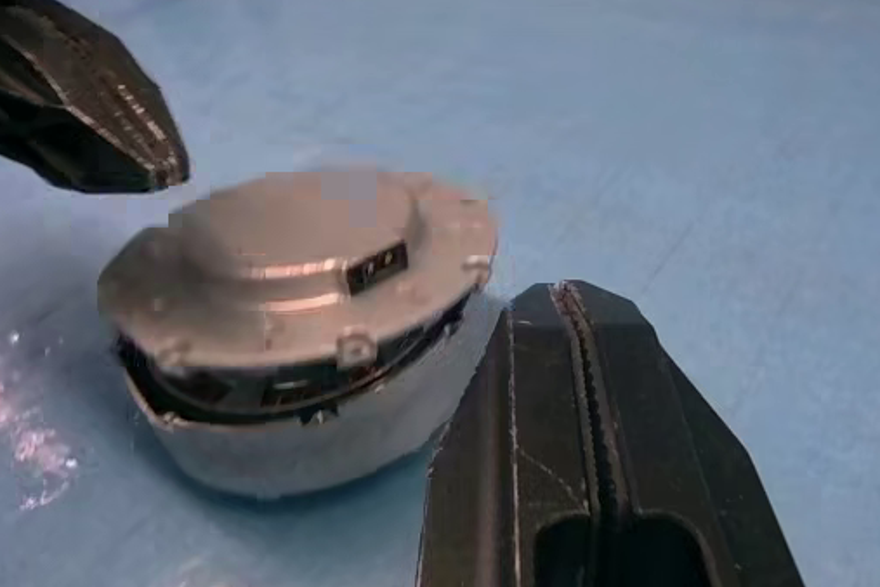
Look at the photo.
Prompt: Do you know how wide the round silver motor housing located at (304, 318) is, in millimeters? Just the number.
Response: 90

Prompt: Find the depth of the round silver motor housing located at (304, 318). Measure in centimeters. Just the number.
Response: 14.9

